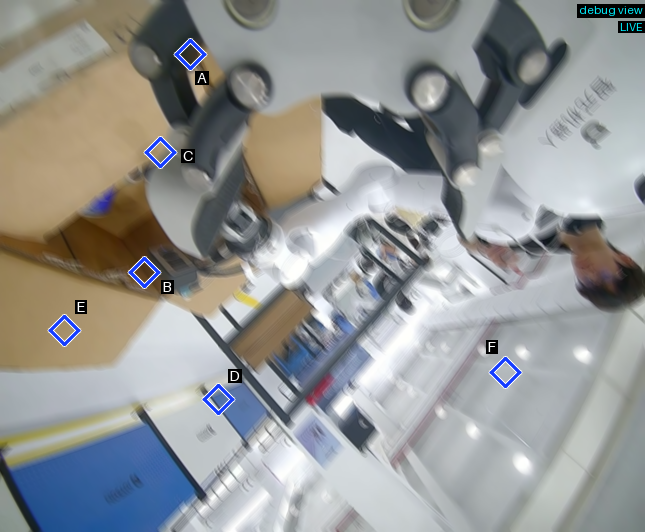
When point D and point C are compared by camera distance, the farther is point D.
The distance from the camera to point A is 0.06 m.
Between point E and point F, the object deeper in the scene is point F.
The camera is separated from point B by 0.41 m.
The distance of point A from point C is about 0.26 m.
